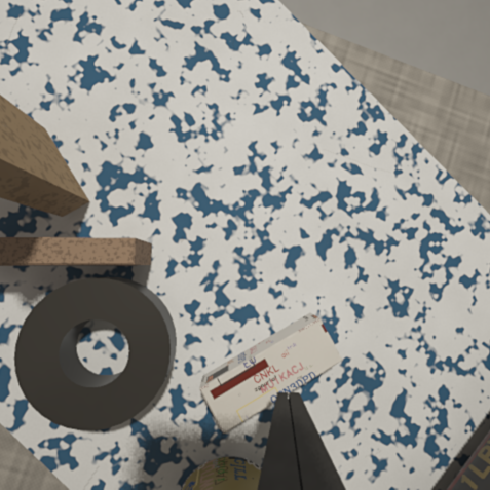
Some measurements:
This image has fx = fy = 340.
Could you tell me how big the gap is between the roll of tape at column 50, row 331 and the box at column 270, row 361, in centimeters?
1.7
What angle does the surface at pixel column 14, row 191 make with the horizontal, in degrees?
90
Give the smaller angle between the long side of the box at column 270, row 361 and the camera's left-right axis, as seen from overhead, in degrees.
29
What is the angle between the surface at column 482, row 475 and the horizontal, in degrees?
86
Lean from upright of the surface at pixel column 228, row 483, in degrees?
0
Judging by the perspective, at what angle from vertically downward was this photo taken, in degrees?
5
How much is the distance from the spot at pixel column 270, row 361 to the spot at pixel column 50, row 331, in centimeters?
10.6
